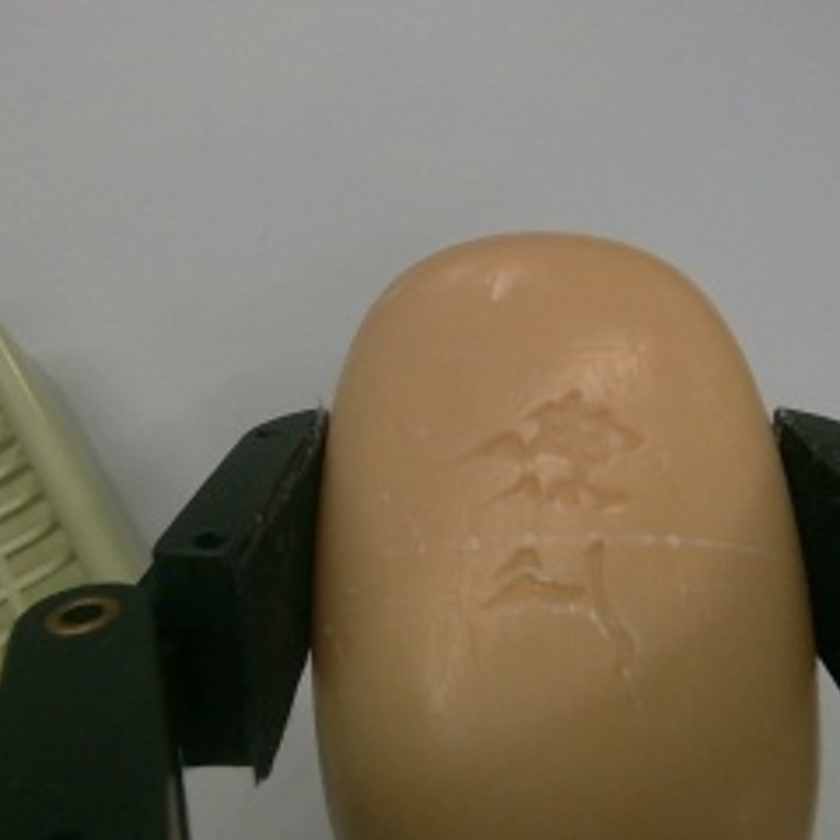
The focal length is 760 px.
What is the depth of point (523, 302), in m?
0.09
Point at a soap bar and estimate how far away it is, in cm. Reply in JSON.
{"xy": [565, 642], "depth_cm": 7.2}
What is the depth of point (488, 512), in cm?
7.7
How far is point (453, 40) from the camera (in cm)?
29.2
